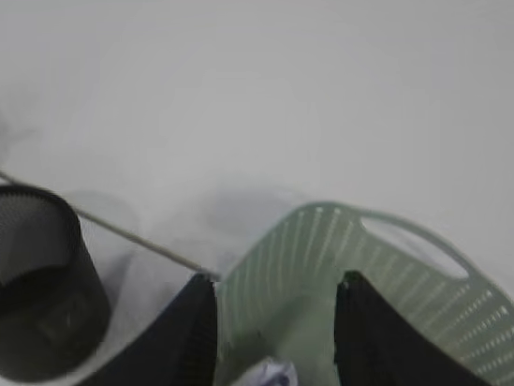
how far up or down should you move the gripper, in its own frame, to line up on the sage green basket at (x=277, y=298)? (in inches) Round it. down 5 inches
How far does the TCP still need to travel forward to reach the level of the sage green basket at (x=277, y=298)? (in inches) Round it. 6 inches
